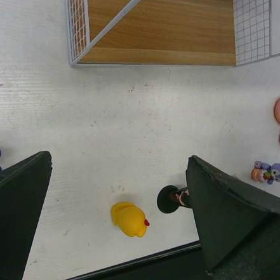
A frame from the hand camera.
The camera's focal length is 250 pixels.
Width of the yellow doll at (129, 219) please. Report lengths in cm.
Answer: 3.7
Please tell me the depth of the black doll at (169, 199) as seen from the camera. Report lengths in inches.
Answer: 16.1
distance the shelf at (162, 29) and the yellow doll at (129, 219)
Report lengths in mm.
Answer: 282
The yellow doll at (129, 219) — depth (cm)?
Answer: 33.4
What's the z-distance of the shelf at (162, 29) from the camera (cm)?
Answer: 37.9
